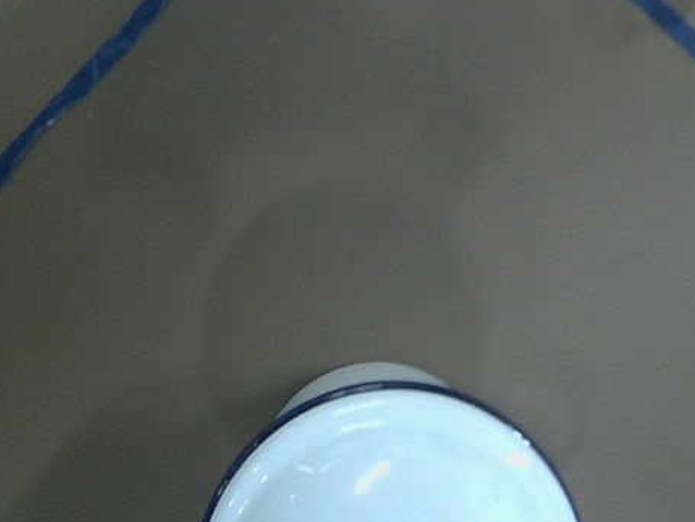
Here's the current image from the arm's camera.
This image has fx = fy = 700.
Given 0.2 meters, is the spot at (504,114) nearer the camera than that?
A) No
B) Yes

A)

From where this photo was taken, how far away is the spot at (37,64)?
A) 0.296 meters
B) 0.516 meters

A)

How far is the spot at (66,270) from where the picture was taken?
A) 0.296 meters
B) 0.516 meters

A)

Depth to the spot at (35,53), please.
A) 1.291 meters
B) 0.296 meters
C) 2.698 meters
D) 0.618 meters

B)

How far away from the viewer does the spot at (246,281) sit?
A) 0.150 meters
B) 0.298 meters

B)

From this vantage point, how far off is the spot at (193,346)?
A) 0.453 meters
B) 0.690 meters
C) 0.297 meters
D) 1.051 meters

C)

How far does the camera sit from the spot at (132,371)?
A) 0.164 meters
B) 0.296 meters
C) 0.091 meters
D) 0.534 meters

B)

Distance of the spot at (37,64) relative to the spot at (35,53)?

0.005 meters

